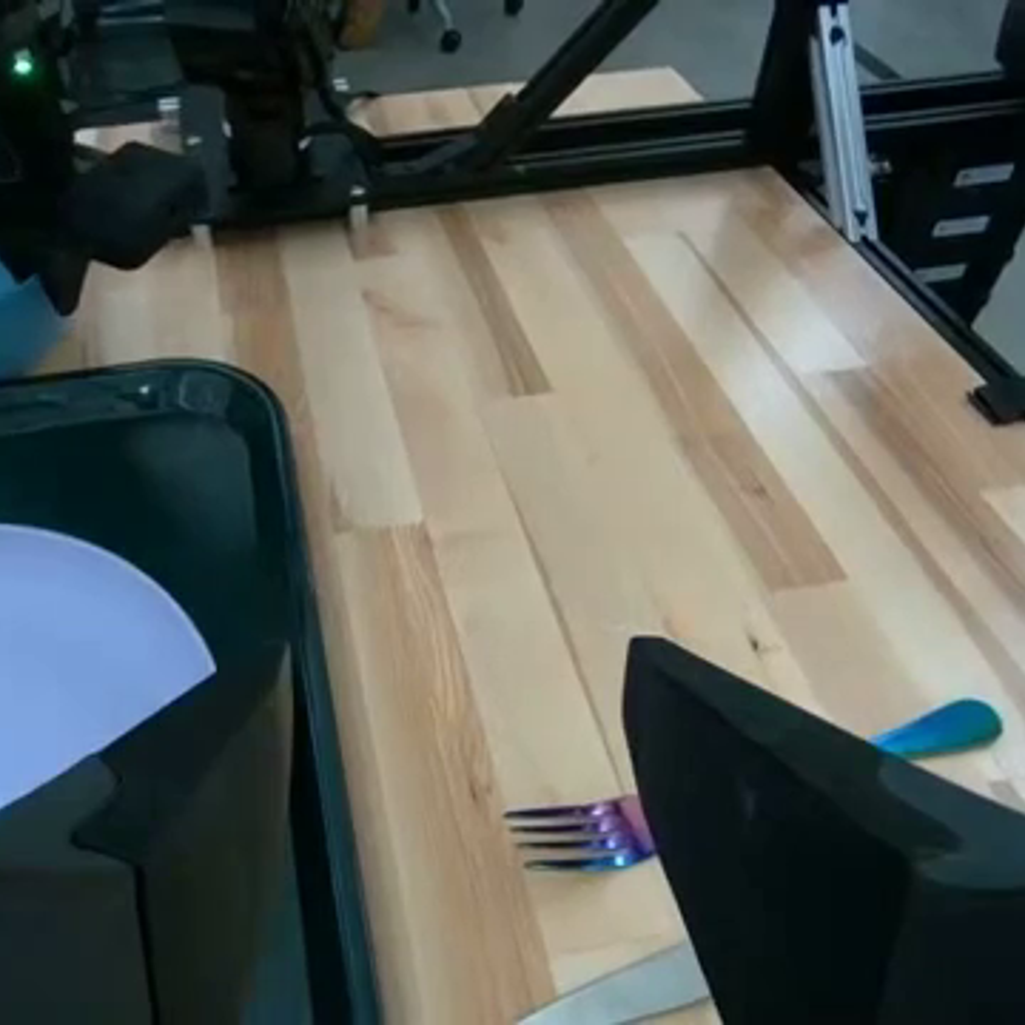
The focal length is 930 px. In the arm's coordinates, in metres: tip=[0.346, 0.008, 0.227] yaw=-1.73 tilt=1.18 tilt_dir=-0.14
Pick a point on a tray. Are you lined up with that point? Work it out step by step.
Tray: pixel (152, 459)
Spot straight below the gripper: below the picture
Offset right in the picture ≈ -0.141 m
Offset up in the picture ≈ 0.303 m
Picture right, in the arm's axes = (cos(yaw), sin(yaw)) = (cos(-1.73), sin(-1.73)) = (-0.159, -0.987)
Picture up, in the arm's axes = (-sin(yaw), cos(yaw)) = (0.987, -0.159)
Move = offset right * picture right + offset up * picture up = -0.141 * (-0.159, -0.987) + 0.303 * (0.987, -0.159) = (0.321, 0.091) m
New position = tip + move = (0.346, 0.008) + (0.321, 0.091) = (0.667, 0.099) m
Length of the move = sqrt(0.321^2 + 0.091^2) = 0.334 m
Lined up (within 0.02 m)? 0.334 >= 0.02, so no
